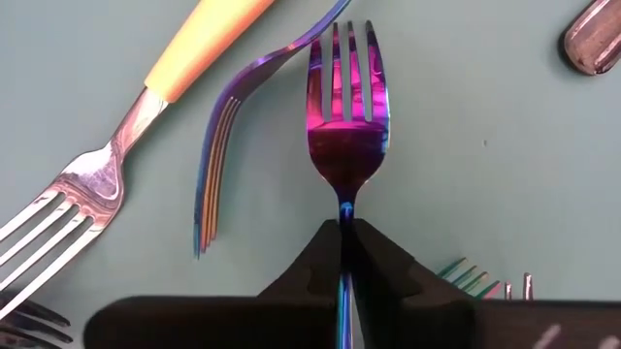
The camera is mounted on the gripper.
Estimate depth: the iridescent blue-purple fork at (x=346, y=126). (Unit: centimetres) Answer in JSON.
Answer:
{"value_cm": 9.5}
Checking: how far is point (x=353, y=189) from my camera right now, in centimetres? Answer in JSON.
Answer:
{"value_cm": 10.1}
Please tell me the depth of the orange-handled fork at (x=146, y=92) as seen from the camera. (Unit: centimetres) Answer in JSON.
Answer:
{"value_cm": 10.3}
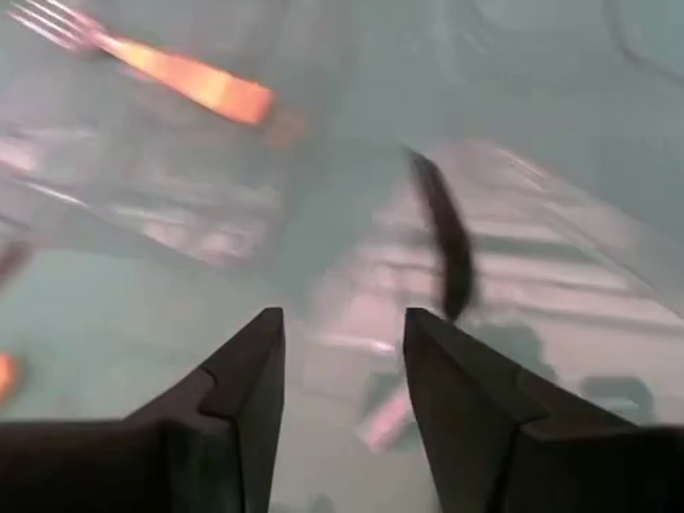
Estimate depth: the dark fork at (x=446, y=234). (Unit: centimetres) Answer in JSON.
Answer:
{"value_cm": 19.4}
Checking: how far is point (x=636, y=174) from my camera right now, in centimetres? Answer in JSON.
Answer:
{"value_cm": 17.7}
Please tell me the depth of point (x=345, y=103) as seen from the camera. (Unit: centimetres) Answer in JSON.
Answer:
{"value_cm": 22.4}
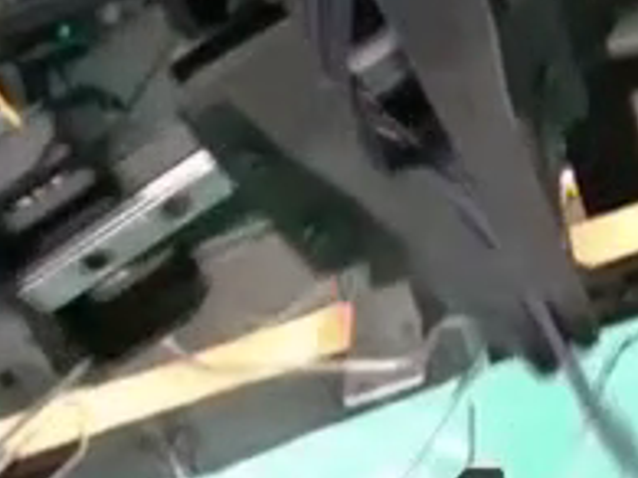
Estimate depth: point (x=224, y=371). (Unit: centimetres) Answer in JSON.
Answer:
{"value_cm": 73.0}
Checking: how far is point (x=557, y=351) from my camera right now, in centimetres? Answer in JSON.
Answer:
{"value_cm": 16.6}
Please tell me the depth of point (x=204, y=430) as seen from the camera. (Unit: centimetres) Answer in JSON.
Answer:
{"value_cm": 67.6}
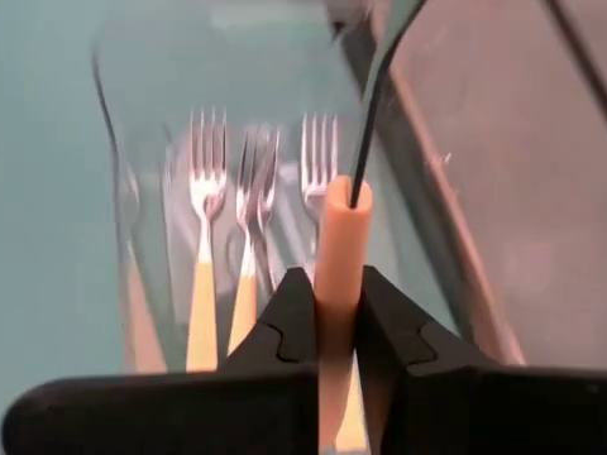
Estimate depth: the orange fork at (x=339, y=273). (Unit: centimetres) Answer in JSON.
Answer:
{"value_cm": 8.8}
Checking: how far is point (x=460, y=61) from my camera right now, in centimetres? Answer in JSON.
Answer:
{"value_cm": 36.2}
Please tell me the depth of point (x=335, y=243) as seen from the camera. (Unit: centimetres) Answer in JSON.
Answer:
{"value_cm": 8.7}
